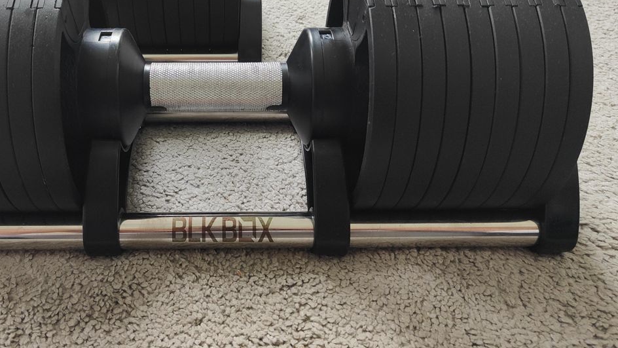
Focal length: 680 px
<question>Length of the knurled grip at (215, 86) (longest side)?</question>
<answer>Estimated 0.100 m.</answer>
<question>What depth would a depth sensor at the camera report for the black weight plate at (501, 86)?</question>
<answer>0.427 m.</answer>
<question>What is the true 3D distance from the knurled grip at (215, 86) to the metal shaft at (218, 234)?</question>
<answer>About 0.110 m apart.</answer>
